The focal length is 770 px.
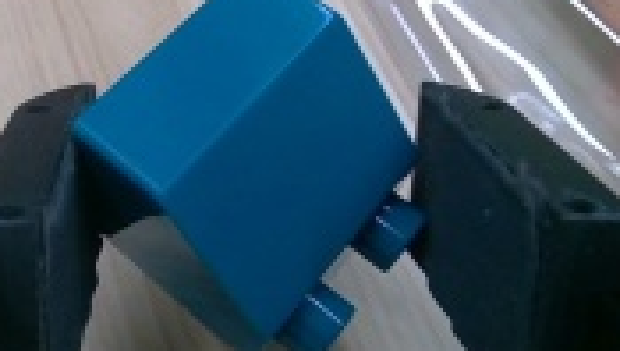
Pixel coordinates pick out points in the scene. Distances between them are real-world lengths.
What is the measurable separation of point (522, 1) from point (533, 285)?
0.10m

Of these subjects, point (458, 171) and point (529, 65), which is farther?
point (529, 65)

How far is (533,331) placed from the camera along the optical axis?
0.250 feet

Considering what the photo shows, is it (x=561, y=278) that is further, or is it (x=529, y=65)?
(x=529, y=65)

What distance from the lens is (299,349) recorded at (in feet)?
0.30

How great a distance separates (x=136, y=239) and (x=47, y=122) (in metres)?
0.02

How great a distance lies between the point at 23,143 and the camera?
79 mm

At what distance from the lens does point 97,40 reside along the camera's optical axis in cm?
14.5

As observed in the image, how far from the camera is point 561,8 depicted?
16.6 cm

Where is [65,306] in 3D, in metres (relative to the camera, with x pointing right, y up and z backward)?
(-0.024, -0.013, -0.074)

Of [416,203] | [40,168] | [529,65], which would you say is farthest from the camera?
[529,65]

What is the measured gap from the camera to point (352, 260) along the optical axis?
0.436 ft

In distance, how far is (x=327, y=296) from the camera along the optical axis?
92 millimetres

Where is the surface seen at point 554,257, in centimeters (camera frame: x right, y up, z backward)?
(2.1, -0.7, -7.3)

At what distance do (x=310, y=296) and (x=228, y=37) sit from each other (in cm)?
3.1

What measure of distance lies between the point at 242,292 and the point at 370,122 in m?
0.03

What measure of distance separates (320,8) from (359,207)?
24 mm

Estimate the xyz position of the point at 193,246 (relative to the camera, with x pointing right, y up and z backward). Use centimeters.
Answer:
(-1.2, -0.7, -8.0)

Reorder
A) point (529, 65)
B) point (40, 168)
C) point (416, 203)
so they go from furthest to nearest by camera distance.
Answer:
point (529, 65)
point (416, 203)
point (40, 168)

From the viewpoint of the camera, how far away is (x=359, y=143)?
0.300 ft

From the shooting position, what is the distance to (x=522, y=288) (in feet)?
0.25

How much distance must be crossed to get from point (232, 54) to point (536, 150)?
33 millimetres
